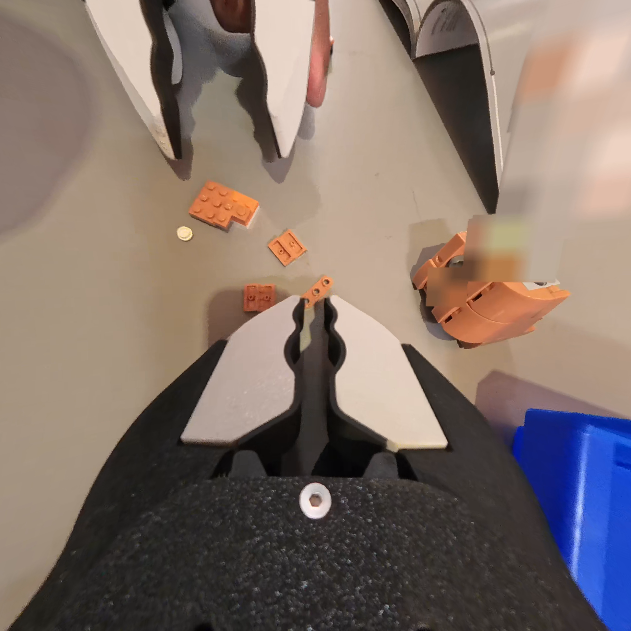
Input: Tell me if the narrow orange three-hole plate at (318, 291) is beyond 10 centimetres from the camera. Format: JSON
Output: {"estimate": true}
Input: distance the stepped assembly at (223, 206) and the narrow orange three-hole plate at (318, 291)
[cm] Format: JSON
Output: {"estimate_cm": 7.3}
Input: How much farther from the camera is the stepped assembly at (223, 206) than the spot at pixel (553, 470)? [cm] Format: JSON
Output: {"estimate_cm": 4.8}
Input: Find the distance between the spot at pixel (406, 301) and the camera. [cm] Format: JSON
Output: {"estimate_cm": 15.9}
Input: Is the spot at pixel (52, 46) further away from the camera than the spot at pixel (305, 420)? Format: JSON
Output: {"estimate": true}
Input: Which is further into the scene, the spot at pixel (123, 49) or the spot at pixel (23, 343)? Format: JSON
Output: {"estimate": "spot at pixel (23, 343)"}
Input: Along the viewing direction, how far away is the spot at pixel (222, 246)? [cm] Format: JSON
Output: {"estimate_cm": 15.5}
